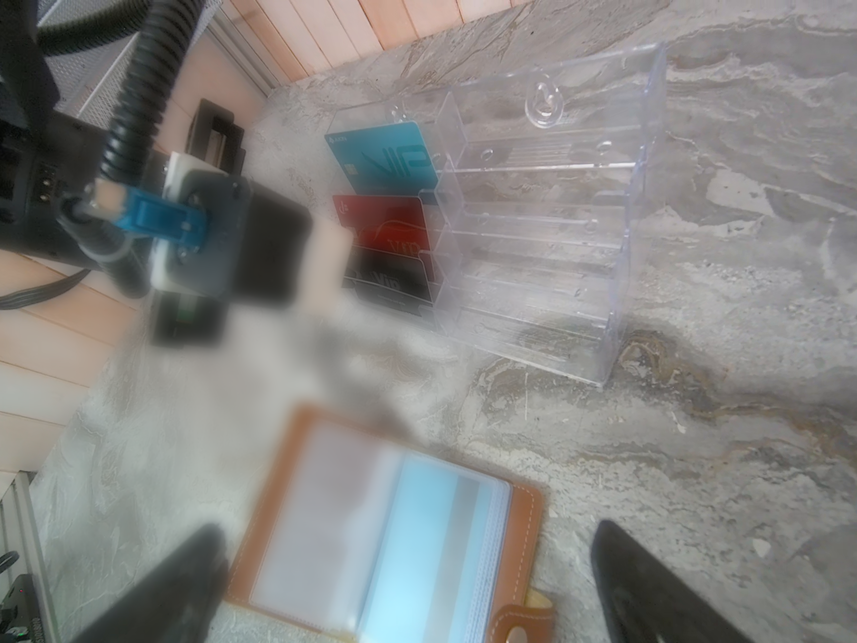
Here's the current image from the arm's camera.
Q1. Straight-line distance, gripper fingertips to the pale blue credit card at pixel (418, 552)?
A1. 124 mm.

